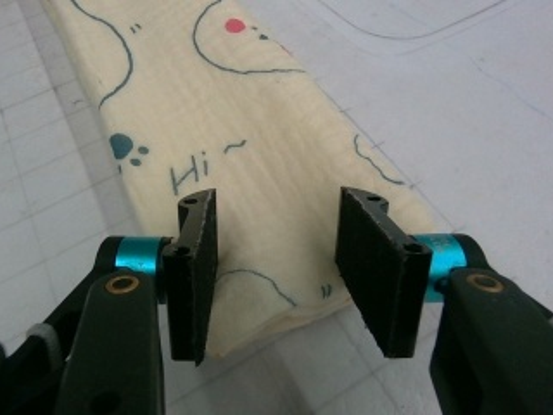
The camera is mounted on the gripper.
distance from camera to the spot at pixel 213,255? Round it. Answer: approx. 9 centimeters
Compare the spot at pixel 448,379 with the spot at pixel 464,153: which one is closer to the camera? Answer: the spot at pixel 448,379
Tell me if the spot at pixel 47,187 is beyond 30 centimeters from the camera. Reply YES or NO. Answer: NO
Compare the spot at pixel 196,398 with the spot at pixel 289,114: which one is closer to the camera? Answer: the spot at pixel 196,398
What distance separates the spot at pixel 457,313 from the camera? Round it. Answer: approx. 7 centimeters
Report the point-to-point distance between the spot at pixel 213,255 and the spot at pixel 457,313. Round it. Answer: approx. 5 centimeters
